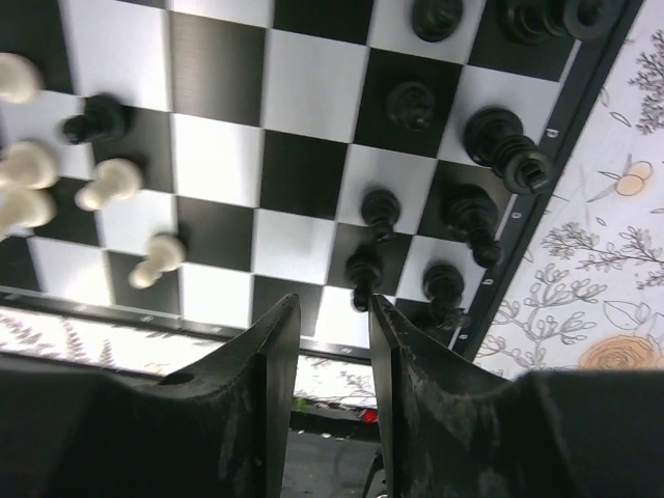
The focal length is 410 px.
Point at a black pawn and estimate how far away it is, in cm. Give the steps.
Location: (105, 118)
Edge pixels: (62, 122), (127, 114)
Size in pixels = √((127 − 62)² + (122 − 114)²) = 65 px
True size ≈ 2.2 cm
Depth = focal length × true size / size in pixels = 410 × 2.2 / 65 = 13.9 cm
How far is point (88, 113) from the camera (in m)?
0.13
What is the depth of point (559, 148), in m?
0.14
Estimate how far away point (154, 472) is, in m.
0.04
